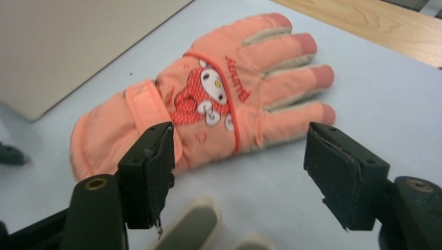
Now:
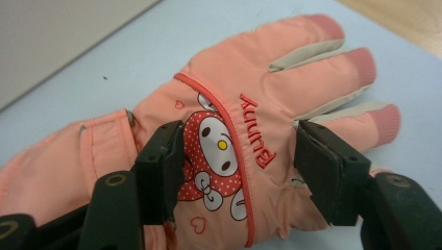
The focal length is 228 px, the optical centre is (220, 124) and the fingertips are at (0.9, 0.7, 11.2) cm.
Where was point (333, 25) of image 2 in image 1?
[282, 18]
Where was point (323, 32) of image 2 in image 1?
[276, 22]
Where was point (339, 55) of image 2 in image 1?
[287, 36]
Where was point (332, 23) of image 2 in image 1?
[281, 17]
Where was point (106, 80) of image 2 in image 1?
[132, 75]
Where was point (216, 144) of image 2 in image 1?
[214, 84]
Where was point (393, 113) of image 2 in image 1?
[327, 69]
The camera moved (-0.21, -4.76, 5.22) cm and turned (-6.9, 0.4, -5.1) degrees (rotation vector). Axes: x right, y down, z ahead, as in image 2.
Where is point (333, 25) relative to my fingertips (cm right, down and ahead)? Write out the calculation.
Same point in image 1: (282, 18)
Lens distortion: small
With the camera's turn undone = (282, 18) rotated by (6.9, -0.4, 5.1) degrees = (295, -11)
Disparity in x = 295 - 333 = -38 px
Pixels from centre = 295 - 220 = 75 px
Depth = (focal length · move right - pixels from centre · move ahead) / disparity = (228 · (-0.21) - 75 · 5.22) / (-38) = (-47.88 - 391.5) / (-38) = -439.38 / (-38) = 11.6 cm
Right of the camera = (x - centre x) · depth / focal length = (333 - 220) · 11.6 / 228 = 5.7 cm
Down from the camera = (y - centre y) · depth / focal length = (25 - 124) · 11.6 / 228 = -5.0 cm
Offset = (right, down, depth) - fingertips = (5.7, -5.0, 11.6) - (0.9, 0.7, 11.2) = (4.8, -5.7, 0.4) cm
Would the fingertips close on that exact spot? no
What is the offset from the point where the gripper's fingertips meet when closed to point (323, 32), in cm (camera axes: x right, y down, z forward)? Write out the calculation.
Same point in image 1: (276, 22)
Lens distortion: small
With the camera's turn undone = (276, 22) rotated by (6.9, -0.4, 5.1) degrees = (288, -7)
Disparity in y = -7 - 32 = -39 px
Pixels from centre = -7 - 124 = -131 px
Depth = (focal length · move down - pixels from centre · move ahead) / disparity = (228 · (-4.76) - (-131) · 5.22) / (-39) = (-1085.28 - (-683.82)) / (-39) = -401.46 / (-39) = 10.3 cm
Right of the camera = (x - centre x) · depth / focal length = (323 - 220) · 10.3 / 228 = 4.7 cm
Down from the camera = (y - centre y) · depth / focal length = (32 - 124) · 10.3 / 228 = -4.2 cm
Offset = (right, down, depth) - fingertips = (4.7, -4.2, 10.3) - (0.9, 0.7, 11.2) = (3.8, -4.9, -0.9) cm
Would the fingertips close on that exact spot? no
